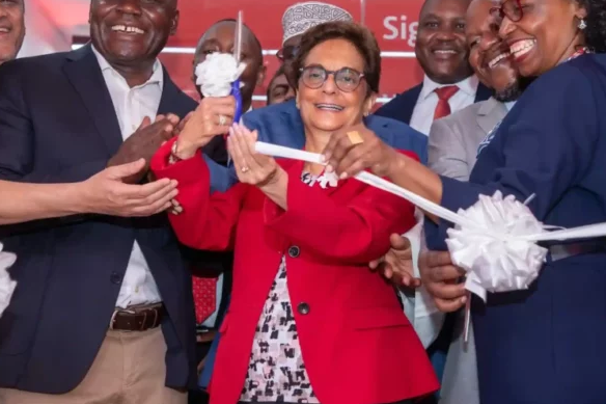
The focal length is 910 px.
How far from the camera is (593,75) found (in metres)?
2.44

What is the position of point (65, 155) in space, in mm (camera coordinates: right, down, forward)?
(-791, -156, 3064)

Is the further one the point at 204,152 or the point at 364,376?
the point at 204,152

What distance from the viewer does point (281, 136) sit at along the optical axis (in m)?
3.19

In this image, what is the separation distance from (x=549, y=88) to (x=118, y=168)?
1.29m

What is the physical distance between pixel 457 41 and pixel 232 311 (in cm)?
226

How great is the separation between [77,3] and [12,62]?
172 inches

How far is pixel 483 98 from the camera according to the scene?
4.10 meters

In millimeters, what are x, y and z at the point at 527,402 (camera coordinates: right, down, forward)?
(585, 521, 2376)

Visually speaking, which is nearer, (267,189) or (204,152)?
(267,189)

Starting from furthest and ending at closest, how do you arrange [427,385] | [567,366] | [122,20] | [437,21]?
[437,21], [122,20], [427,385], [567,366]

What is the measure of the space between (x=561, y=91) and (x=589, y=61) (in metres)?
0.18

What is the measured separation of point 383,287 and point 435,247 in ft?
1.33

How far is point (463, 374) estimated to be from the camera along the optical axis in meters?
3.01

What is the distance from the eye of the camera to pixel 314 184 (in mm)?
2933

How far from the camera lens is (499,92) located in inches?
135

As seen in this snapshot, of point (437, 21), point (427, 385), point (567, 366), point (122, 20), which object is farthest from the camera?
point (437, 21)

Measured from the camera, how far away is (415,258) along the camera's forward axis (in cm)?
309

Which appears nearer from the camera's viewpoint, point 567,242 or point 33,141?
point 567,242

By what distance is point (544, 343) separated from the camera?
7.78 ft

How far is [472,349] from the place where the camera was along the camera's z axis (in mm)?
3017

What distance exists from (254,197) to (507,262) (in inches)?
41.1

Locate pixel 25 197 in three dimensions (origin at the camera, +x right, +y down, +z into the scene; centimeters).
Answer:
(-86, -1, 286)
